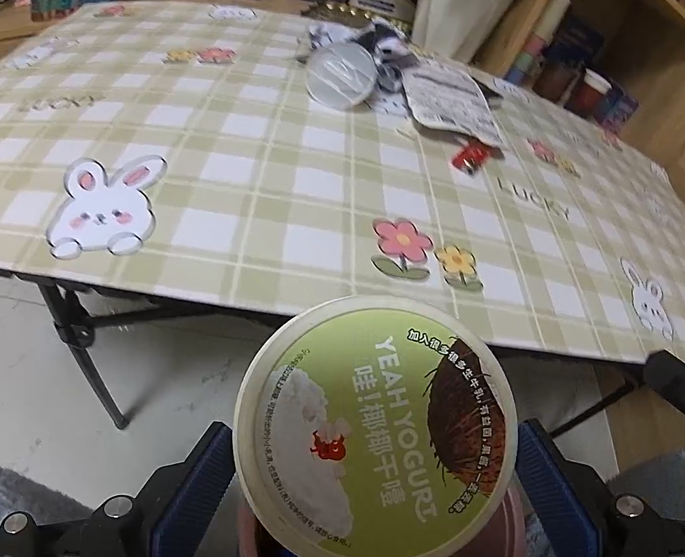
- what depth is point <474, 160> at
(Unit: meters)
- ~0.350 meters.
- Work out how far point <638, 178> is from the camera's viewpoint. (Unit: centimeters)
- ~56.5 centimeters.
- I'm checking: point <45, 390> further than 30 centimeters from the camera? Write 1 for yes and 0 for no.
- 1
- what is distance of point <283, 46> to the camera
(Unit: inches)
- ~17.3 inches.
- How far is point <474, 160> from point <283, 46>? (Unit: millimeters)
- ~281 millimeters.
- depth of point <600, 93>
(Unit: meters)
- ~0.666 meters.
